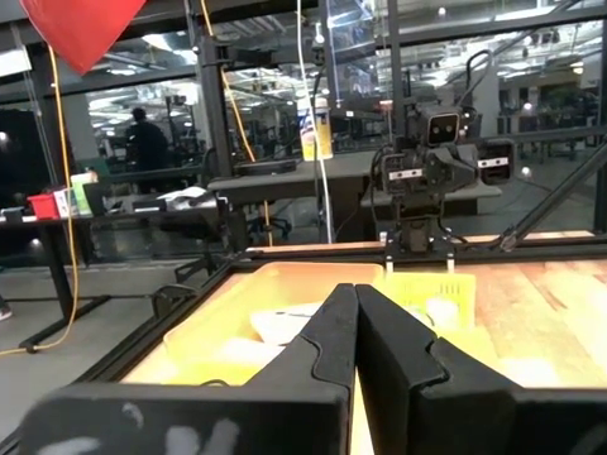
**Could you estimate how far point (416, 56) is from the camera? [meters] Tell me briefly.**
Point (416, 56) sits about 3.24 metres away.

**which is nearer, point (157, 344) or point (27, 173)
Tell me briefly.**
Pretty sure it's point (157, 344).

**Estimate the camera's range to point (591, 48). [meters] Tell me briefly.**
Point (591, 48) sits about 3.05 metres away.

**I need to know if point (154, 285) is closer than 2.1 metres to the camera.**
Nope

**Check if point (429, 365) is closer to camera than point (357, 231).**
Yep

